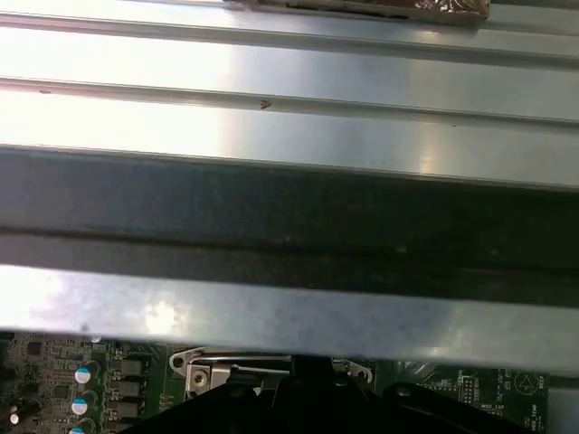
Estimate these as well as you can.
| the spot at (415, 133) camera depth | 21.2cm. |
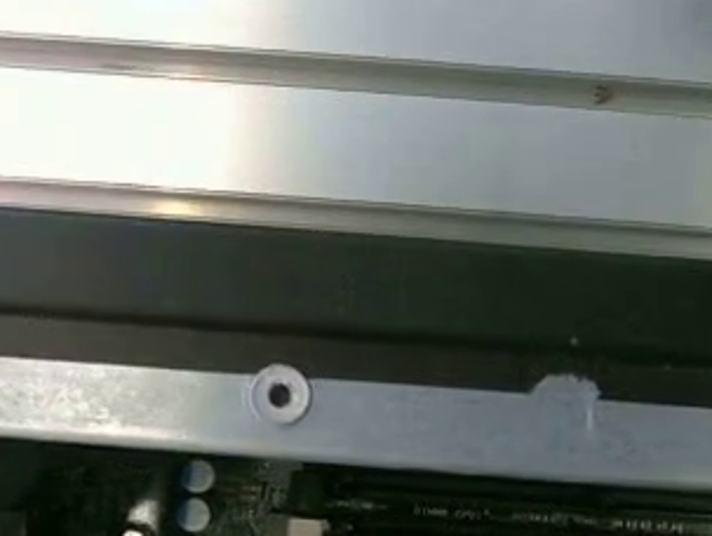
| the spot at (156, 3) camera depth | 26.1cm. |
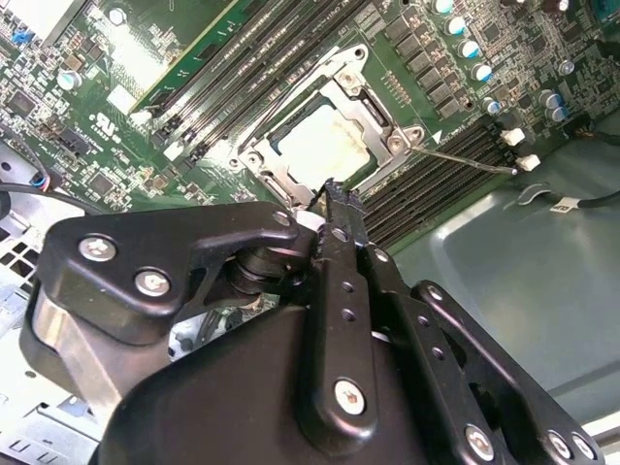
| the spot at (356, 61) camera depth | 20.2cm. |
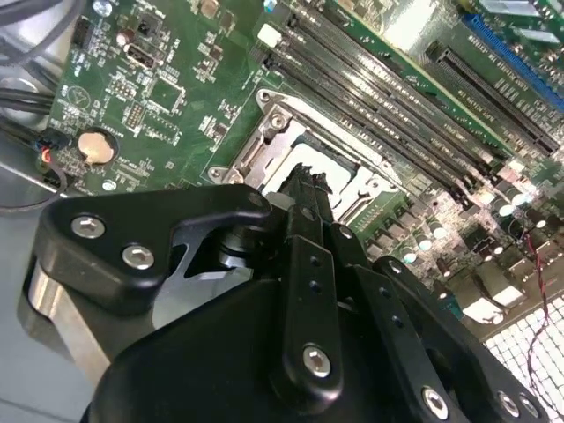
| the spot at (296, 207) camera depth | 12.2cm. |
